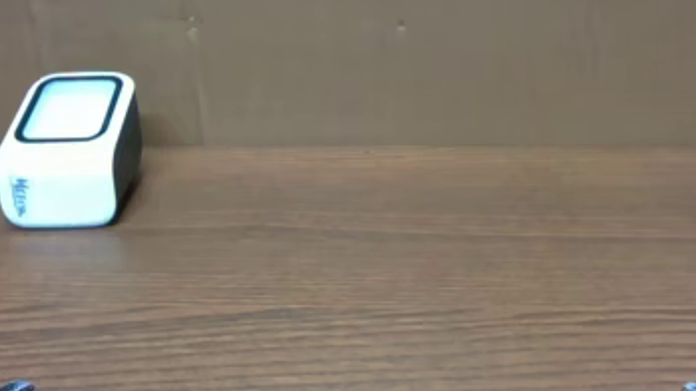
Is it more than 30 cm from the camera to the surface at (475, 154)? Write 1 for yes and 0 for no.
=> 1
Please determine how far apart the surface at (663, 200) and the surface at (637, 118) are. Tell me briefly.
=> Around 12 cm.
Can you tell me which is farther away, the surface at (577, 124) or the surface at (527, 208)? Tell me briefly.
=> Farther: the surface at (577, 124)
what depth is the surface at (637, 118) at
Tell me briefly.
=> 62 cm, roughly.
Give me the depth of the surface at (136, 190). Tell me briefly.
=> It's about 56 cm away.
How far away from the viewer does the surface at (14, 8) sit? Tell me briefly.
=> 60 cm or so.
